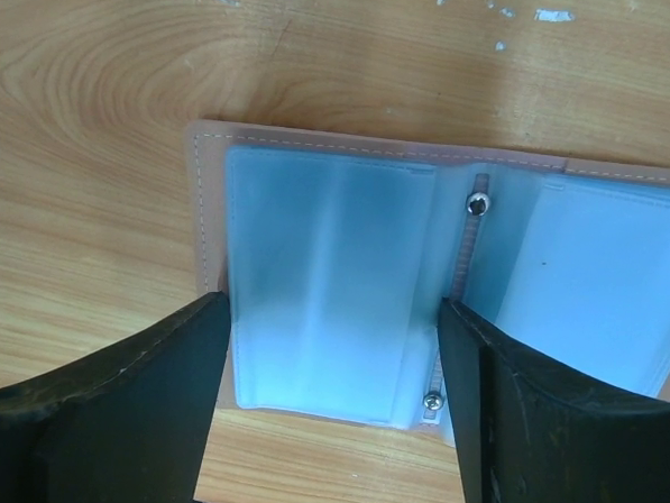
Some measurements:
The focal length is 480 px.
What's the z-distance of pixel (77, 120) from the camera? 137 millimetres.
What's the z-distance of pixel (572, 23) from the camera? 111 millimetres.
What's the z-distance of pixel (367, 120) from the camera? 127 millimetres.
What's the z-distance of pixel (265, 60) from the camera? 123 millimetres.
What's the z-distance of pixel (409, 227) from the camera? 137 millimetres.
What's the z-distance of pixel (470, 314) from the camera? 122 millimetres.
